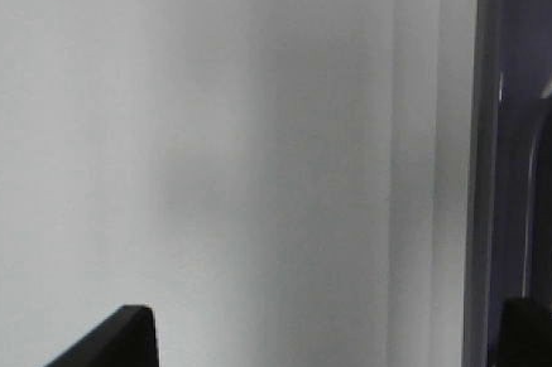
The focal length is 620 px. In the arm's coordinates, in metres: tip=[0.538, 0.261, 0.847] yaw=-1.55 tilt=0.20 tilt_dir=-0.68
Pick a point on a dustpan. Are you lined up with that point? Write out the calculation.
Dustpan: pixel (517, 162)
Spot straight below the gripper: (276, 192)
Gap right in the image ≈ 0.099 m
Gap up in the image ≈ 0.013 m
Image right, in the arm's axes = (cos(yaw), sin(yaw)) = (cos(-1.55), sin(-1.55)) = (0.021, -1.000)
Image up, in the arm's axes = (-sin(yaw), cos(yaw)) = (1.000, 0.021)
Move = gap right × image right + gap up × image up = 0.099 × (0.021, -1.000) + 0.013 × (1.000, 0.021) = (0.015, -0.099) m
Target = tip + move = (0.538, 0.261) + (0.015, -0.099) = (0.553, 0.162) m
Distance to move = √(0.015² + (-0.099)²) = 0.100 m
Lined up (within 0.02 m)? 0.100 ≥ 0.02, so no
